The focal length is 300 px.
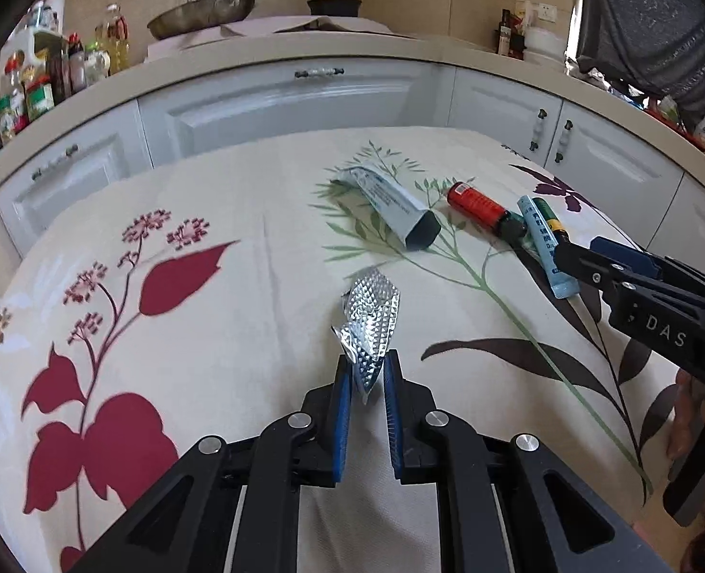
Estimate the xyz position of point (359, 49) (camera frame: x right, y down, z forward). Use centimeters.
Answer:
(0.7, -55.6, 52.4)

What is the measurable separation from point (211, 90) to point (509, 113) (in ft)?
2.32

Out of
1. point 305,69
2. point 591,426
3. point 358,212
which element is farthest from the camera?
point 305,69

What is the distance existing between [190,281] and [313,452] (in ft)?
0.49

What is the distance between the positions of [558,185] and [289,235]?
0.35 metres

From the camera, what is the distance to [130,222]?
0.23 meters

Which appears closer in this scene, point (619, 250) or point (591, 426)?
point (591, 426)

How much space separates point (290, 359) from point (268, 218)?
0.421ft

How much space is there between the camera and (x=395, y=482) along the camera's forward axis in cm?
9.6

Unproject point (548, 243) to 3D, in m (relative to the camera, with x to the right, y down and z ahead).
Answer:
(0.142, -0.032, 0.178)

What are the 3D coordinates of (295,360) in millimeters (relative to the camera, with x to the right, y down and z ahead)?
(-28, 35, 137)

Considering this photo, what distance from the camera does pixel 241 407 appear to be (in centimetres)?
11.8

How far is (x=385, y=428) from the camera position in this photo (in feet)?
0.37

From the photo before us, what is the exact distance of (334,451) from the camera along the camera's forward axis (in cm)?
6.9

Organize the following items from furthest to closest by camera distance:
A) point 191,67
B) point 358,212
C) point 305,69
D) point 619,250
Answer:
point 305,69 → point 191,67 → point 358,212 → point 619,250

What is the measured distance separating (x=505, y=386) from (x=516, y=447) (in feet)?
0.24

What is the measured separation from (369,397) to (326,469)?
0.06m

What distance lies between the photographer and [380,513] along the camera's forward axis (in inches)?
3.43

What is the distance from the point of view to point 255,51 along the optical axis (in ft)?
1.36

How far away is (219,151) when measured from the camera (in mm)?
354

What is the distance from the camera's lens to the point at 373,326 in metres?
0.13

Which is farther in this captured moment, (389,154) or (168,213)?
(389,154)

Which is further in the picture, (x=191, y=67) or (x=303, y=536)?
(x=191, y=67)
